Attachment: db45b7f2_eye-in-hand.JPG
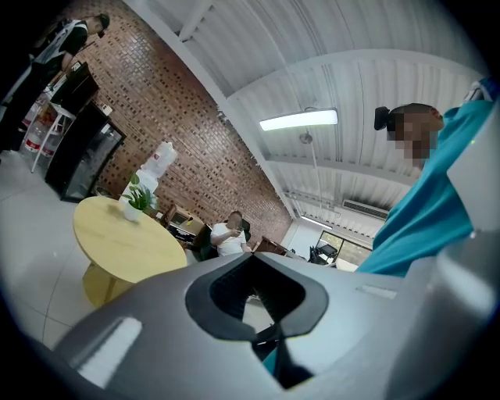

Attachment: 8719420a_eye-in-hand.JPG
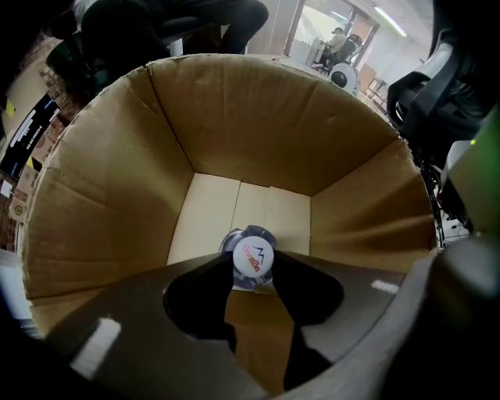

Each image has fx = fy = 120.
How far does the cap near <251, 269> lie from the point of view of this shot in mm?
83
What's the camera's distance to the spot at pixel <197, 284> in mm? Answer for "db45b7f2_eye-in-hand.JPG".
55
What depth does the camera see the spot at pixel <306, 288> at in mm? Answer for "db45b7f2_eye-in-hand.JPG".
52
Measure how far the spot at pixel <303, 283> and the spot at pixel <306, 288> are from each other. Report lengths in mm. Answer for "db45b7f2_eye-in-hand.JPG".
5
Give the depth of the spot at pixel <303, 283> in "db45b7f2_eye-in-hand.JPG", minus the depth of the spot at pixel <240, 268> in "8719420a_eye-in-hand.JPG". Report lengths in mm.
-28
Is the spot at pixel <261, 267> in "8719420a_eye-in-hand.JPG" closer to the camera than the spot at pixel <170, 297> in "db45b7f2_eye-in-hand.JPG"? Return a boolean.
False
